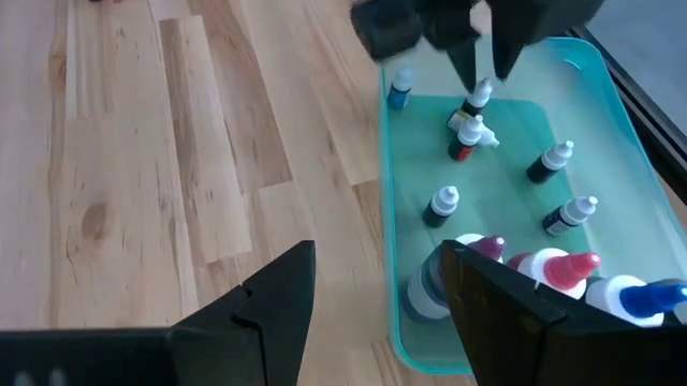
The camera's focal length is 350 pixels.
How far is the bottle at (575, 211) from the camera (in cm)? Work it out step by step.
Real size ≈ 4.5 cm
Edge pixels: (544, 229), (597, 200)
Apparent size = √((597 - 544)² + (229 - 200)²) = 60 px
Depth = focal length × real size / apparent size = 350 × 4.5 / 60 = 26.2 cm
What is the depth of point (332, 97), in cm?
33.4
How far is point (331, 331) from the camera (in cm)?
24.0
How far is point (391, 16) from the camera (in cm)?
22.1
